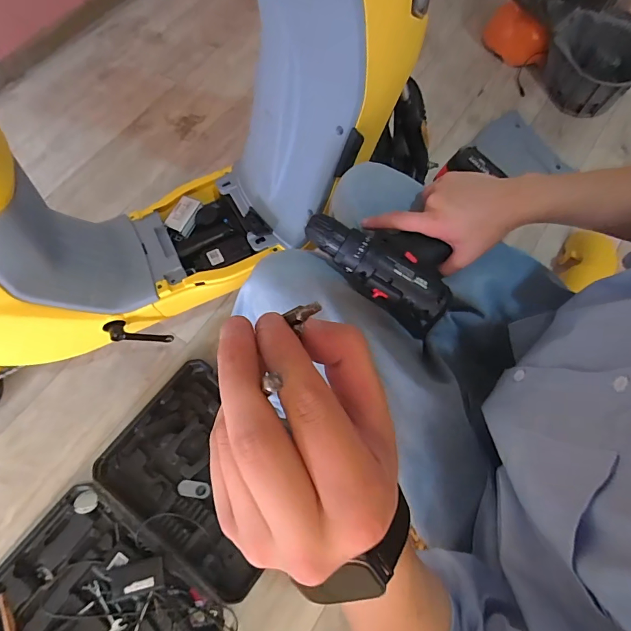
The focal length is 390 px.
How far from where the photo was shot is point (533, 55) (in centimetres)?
126.0

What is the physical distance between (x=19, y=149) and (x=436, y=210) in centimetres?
121.3

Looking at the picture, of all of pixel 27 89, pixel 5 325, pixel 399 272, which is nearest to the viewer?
pixel 399 272

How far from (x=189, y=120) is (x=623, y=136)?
1.361 m

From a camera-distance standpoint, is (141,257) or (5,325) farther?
(141,257)

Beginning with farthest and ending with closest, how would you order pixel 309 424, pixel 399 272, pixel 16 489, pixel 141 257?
pixel 16 489 > pixel 141 257 > pixel 399 272 > pixel 309 424

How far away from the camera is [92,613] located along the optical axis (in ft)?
2.451

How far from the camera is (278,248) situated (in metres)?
0.746

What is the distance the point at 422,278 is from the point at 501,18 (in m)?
1.393

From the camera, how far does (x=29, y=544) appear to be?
2.551 feet

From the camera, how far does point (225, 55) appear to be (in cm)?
127.4

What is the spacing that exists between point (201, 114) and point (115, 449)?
38.42 inches

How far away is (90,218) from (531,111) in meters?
1.405

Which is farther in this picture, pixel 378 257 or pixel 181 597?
pixel 181 597

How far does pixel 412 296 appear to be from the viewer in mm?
431

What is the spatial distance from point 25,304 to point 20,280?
4.5 centimetres

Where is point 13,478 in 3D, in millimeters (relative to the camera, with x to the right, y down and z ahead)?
(-655, 353, 850)

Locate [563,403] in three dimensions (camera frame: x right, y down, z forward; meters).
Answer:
(0.208, 0.074, 0.330)

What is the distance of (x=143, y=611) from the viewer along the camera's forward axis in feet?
2.462

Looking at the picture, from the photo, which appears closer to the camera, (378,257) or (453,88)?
(378,257)

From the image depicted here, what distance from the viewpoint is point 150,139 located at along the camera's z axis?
113.6 cm

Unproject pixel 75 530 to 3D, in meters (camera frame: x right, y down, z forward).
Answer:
(-0.485, 0.435, 0.793)

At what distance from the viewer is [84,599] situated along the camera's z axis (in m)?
0.757
